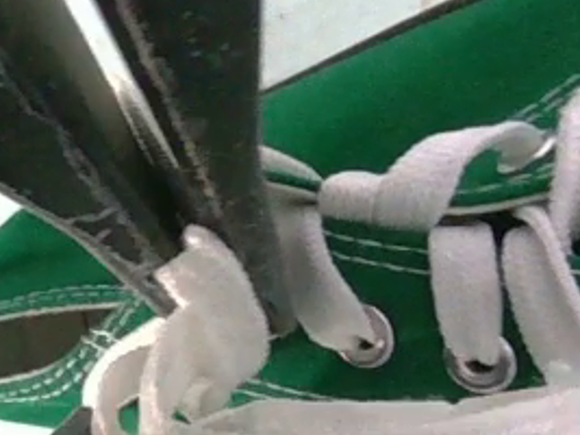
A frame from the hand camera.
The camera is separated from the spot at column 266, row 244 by 118 mm.
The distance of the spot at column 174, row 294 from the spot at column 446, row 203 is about 42 mm.
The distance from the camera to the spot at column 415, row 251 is 135 mm.
